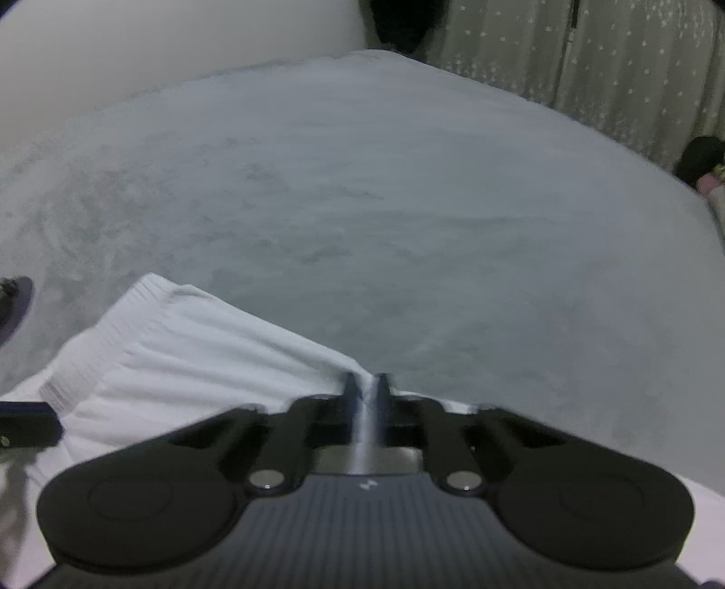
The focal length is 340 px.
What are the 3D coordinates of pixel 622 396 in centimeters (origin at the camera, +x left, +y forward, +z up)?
(-17.2, 17.0, -6.4)

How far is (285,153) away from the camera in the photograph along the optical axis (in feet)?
1.187

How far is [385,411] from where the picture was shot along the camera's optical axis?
0.299ft

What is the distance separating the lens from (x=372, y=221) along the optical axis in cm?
27.2

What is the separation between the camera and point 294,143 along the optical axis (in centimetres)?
38.5

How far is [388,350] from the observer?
0.605ft

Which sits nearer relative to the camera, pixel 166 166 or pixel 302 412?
pixel 302 412

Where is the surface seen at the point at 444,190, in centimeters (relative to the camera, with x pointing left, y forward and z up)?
(-8.1, 32.8, 11.3)

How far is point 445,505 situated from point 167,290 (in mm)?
200

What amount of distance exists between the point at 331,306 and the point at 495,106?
81.0 cm

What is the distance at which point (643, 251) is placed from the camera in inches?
12.31

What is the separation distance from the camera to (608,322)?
21.7cm

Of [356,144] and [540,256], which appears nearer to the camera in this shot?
[540,256]

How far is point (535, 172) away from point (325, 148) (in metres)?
0.295

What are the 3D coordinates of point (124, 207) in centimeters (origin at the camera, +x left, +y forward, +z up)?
(24.4, 26.9, 9.5)

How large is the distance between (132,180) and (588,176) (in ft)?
2.244

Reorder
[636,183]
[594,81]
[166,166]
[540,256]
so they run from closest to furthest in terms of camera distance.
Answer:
[540,256], [166,166], [636,183], [594,81]

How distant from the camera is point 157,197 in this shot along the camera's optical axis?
283mm

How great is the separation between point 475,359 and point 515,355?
0.029 m

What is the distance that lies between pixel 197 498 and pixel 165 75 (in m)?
1.654

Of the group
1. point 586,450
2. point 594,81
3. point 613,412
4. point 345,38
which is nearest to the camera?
point 586,450

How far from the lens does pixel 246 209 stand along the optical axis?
271 millimetres
